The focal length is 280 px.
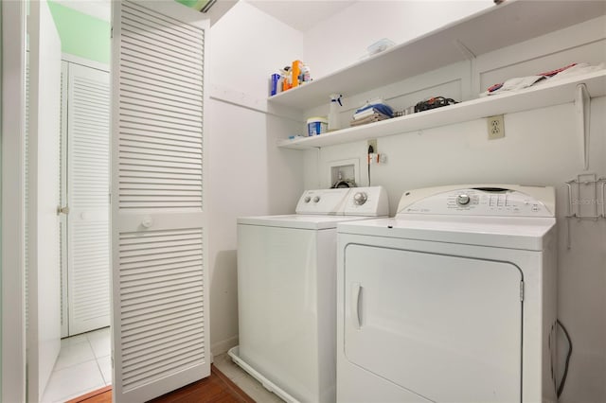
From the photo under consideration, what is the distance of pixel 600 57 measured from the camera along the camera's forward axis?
1238 mm

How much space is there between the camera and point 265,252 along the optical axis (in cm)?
165

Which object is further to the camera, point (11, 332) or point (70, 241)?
point (70, 241)

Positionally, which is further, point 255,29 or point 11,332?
point 255,29

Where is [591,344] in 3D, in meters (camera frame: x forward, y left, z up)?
(1.24, -1.30, -0.64)

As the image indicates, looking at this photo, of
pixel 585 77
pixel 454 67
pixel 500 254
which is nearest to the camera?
pixel 500 254

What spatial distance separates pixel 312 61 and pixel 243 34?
0.68 meters

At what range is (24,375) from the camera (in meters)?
1.31

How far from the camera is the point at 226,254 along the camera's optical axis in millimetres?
2076

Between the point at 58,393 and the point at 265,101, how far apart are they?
2.36 meters

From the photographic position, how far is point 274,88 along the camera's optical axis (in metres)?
2.33

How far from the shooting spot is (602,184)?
3.98ft

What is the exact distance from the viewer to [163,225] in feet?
5.12

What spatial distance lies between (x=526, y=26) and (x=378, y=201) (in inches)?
44.6

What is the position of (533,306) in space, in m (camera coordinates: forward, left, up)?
(0.81, -0.67, -0.31)

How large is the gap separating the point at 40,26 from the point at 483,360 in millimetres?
2493

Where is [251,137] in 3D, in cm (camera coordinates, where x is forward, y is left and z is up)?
(224, 42, 52)

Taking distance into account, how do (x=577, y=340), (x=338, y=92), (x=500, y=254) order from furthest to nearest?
(x=338, y=92), (x=577, y=340), (x=500, y=254)

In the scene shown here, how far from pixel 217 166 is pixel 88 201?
1249 millimetres

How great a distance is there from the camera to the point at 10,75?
1.29 meters

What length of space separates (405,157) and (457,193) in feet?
1.67

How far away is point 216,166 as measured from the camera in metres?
2.03

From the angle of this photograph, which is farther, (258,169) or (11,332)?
(258,169)
